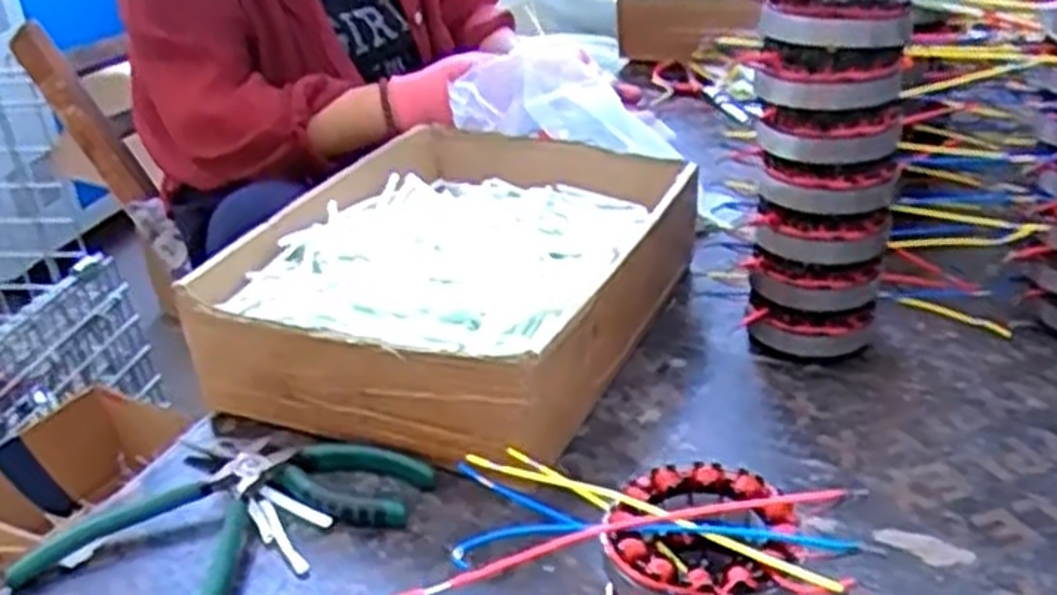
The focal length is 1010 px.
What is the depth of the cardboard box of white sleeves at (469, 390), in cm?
70.2
